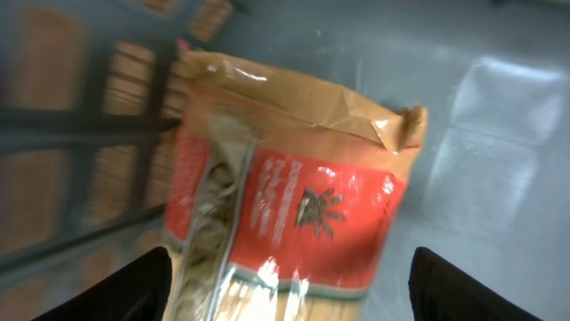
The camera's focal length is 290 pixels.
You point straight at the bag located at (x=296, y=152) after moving 4 mm right and 34 mm up.
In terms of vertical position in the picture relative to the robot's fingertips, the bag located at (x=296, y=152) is further up.
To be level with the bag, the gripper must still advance 13 mm.
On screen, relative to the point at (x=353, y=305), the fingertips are higher.
